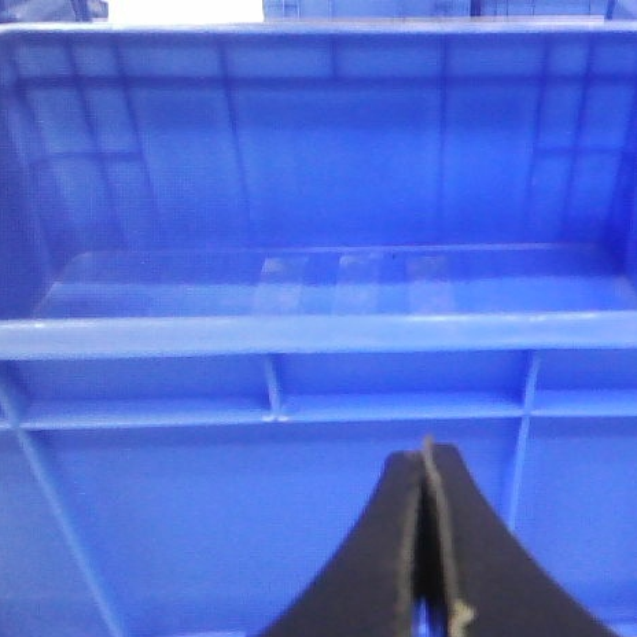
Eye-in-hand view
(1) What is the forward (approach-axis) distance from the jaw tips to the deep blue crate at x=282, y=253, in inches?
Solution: Approximately 14.4 in
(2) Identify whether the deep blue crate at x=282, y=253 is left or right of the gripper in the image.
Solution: Left
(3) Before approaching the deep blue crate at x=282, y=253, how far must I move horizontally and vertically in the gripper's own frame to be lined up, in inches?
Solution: Left by 3.7 in and down by 2.2 in
